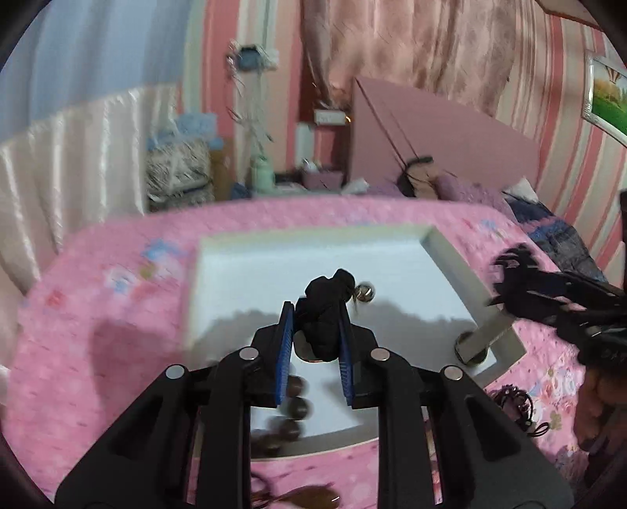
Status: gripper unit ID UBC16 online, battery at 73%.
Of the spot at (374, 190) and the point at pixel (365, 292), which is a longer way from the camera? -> the spot at (374, 190)
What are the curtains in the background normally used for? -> They are normally used to cover a window or opening for privacy and to block light.
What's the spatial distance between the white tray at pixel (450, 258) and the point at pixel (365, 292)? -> about 14.4 centimeters
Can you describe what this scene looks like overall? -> A black gripper holds a dark bunched item above a shallow white tray on a pink floral cloth. A second black gripper reaches in from the right, with part of a person's hand visible beside it. Behind them are striped walls, curtains and a bed with a padded headboard.
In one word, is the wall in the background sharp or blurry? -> Blurry
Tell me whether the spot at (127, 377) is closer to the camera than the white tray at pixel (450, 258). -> yep
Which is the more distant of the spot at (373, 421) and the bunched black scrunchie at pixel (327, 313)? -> the spot at (373, 421)
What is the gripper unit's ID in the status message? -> The gripper unit's ID is UBC16.
